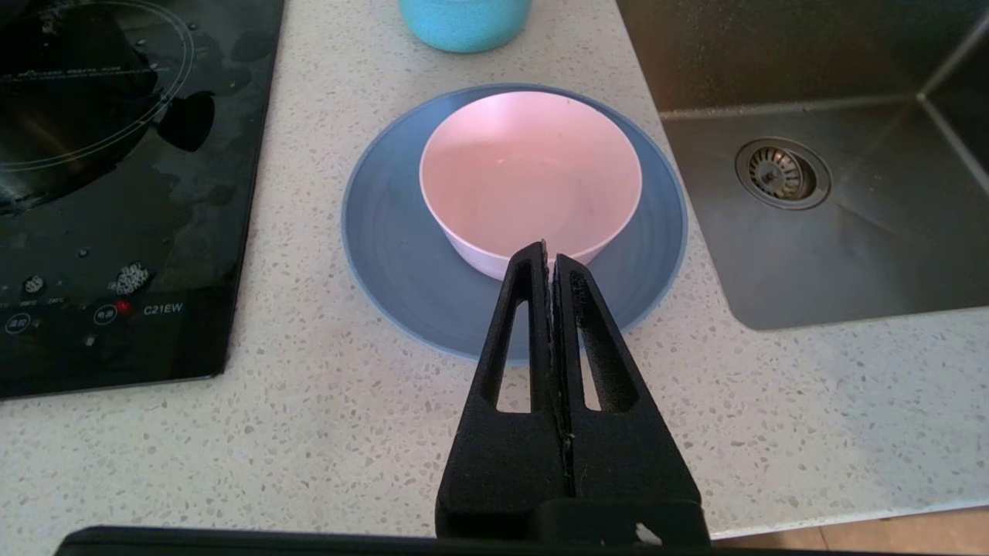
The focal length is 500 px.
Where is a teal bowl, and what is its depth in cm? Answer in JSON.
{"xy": [463, 24], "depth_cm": 36.8}
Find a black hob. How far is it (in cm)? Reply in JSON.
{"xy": [117, 194], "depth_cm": 32.1}
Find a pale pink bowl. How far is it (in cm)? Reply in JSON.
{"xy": [531, 174], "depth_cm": 31.9}
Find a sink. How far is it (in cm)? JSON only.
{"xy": [850, 254], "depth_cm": 57.3}
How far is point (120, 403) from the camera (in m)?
0.262
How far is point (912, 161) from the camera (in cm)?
63.9
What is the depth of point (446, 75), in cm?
38.4
